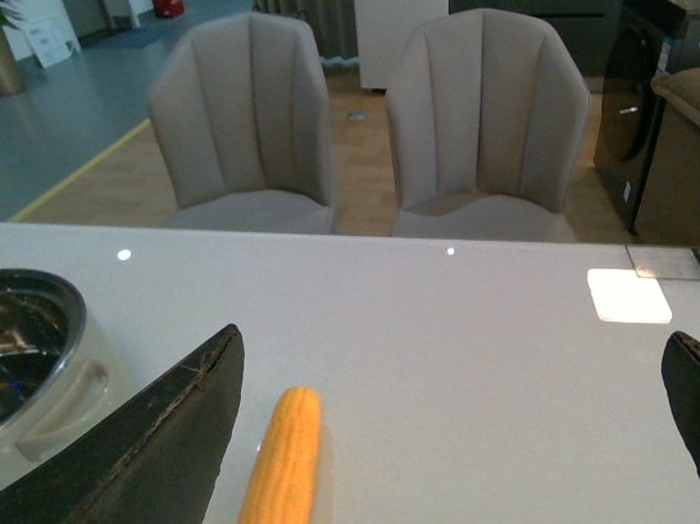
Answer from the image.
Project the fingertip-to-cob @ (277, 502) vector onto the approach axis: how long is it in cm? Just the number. 15.0
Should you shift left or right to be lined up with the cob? left
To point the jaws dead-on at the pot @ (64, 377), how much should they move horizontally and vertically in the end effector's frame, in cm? 26.4 to the left, then 21.0 down
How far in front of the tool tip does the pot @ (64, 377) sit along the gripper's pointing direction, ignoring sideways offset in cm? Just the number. 19.3
